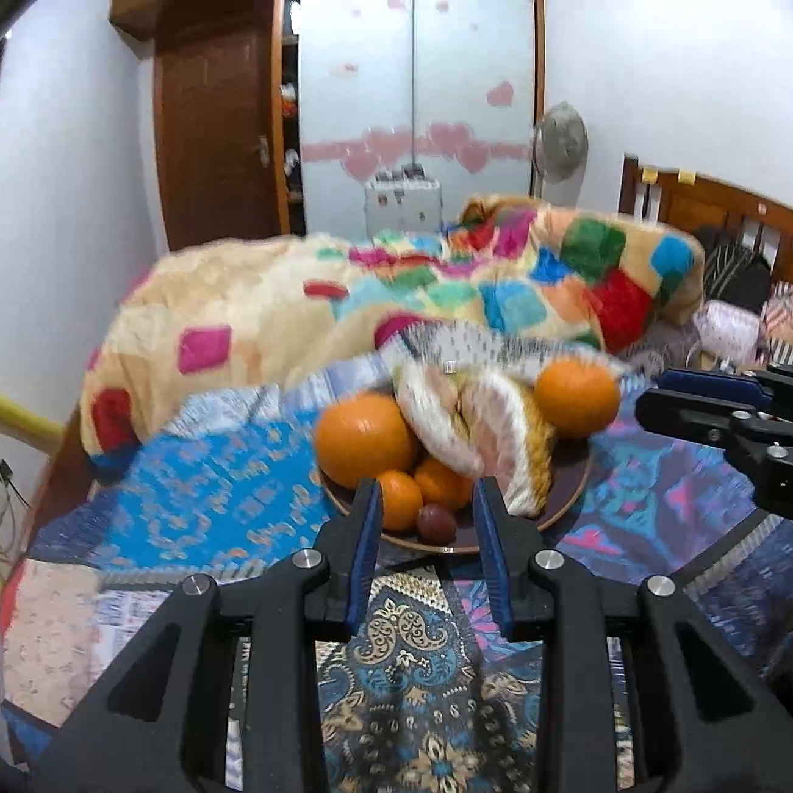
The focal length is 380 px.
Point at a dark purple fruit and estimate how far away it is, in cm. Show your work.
Pixel: (437, 523)
Edge pixels: (416, 524), (457, 524)
Apparent size = 457 - 416 = 41 px
Physical size ≈ 2.2 cm
Distance = focal length × physical size / apparent size = 380 × 2.2 / 41 = 20.4 cm
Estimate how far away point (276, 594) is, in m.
0.06
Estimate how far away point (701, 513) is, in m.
0.21
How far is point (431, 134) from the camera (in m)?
1.71
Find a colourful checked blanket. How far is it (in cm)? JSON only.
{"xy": [429, 293], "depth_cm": 63.8}
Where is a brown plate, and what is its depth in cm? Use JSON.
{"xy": [572, 484], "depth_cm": 22.2}
